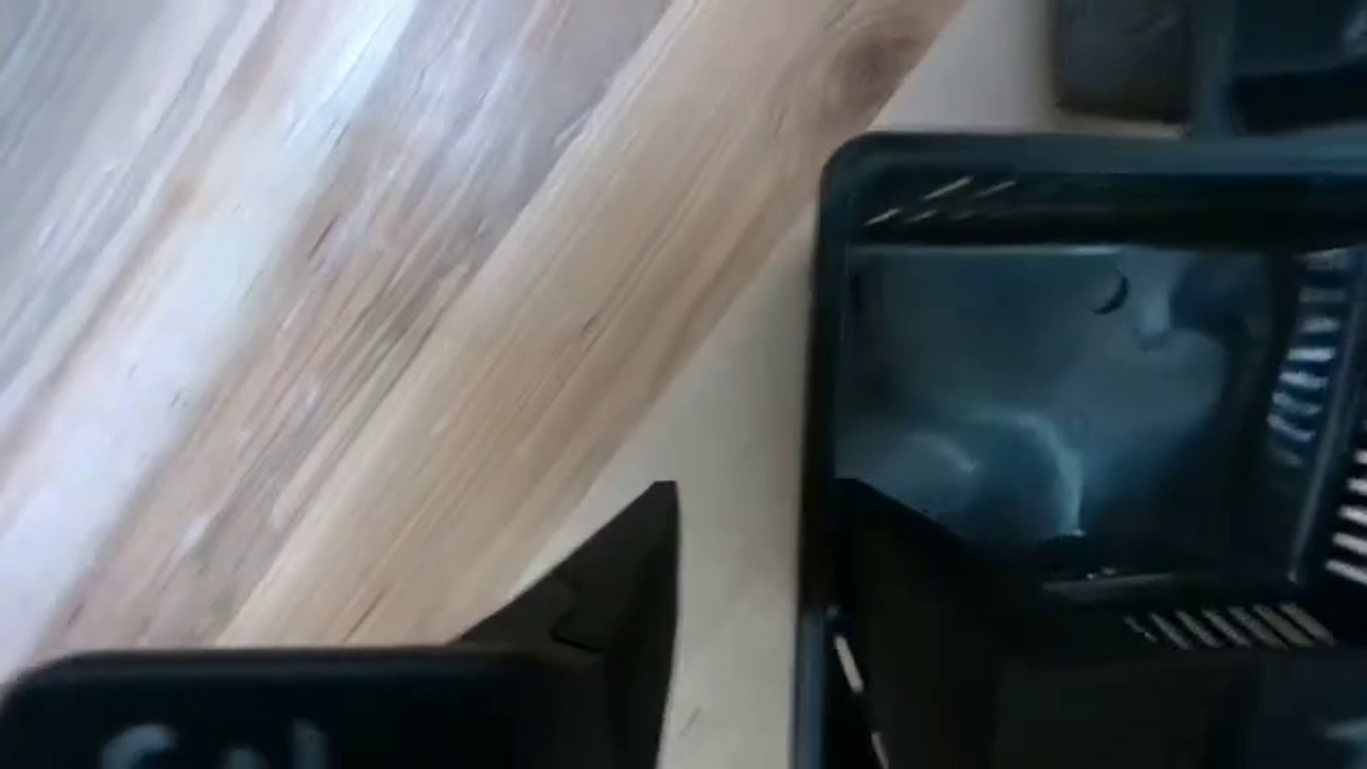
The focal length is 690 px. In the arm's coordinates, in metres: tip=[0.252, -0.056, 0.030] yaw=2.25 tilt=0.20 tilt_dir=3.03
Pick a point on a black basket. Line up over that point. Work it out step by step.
Black basket: pixel (1083, 522)
Spot straight below the gripper: (712, 443)
Gap right in the picture ~ 0.082 m
Gap up in the picture ~ -0.018 m
Picture right, in the arm's axes = (cos(yaw), sin(yaw)) = (cos(2.25), sin(2.25)) = (-0.628, 0.778)
Picture up, in the arm's axes = (-sin(yaw), cos(yaw)) = (-0.778, -0.628)
Move = gap right * picture right + gap up * picture up = 0.082 * (-0.628, 0.778) + (-0.018) * (-0.778, -0.628) = (-0.037, 0.075) m
Target = tip + move = (0.252, -0.056) + (-0.037, 0.075) = (0.215, 0.019) m
Distance to move = sqrt((-0.037)**2 + 0.075**2) = 0.084 m
Lined up to begin with (within 0.02 m)? 0.084 >= 0.02, so no
